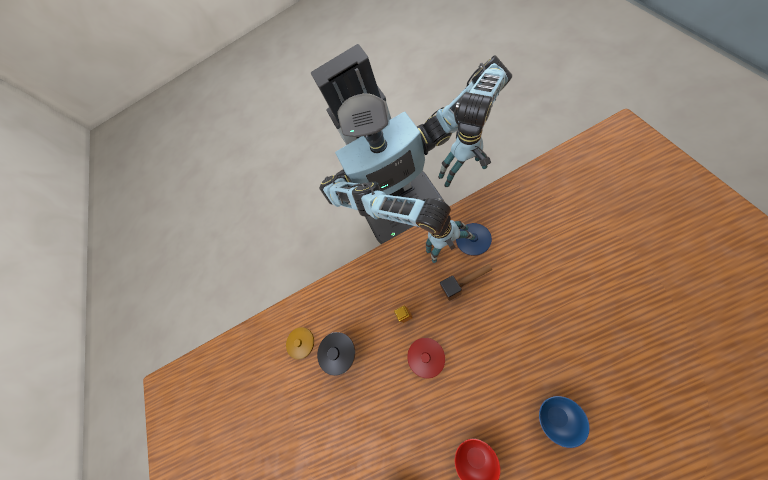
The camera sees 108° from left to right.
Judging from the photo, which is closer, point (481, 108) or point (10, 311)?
point (481, 108)

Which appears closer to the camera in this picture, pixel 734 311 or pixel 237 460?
pixel 734 311

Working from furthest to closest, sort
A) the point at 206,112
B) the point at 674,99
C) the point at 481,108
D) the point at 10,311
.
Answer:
1. the point at 206,112
2. the point at 10,311
3. the point at 674,99
4. the point at 481,108

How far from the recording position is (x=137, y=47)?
282.6 cm

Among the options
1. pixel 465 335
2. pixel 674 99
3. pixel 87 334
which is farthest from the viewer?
pixel 87 334

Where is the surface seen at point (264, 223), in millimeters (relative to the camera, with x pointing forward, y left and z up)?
(2127, 906, 125)

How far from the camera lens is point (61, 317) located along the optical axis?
2.103 metres

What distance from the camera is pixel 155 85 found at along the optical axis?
314.4 cm

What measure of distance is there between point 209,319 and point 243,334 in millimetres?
1258

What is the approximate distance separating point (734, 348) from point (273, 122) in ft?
9.454

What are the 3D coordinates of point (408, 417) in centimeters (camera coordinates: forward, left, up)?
(75.4, -6.6, -47.7)

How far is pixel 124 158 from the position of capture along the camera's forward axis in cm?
286.9

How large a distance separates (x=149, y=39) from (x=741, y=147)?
15.479ft

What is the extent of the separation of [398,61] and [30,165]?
3324mm

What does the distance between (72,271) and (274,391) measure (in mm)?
2686

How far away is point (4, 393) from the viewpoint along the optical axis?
1669mm

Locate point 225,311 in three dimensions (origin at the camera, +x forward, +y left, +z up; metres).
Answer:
(1.945, 1.099, -0.496)

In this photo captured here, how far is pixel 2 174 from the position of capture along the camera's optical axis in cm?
222.5

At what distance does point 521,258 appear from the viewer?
822mm

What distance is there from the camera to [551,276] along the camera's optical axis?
0.786m

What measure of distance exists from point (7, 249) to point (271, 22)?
3.047m

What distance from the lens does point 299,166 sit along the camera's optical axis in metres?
2.239

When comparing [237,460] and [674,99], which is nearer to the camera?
[237,460]
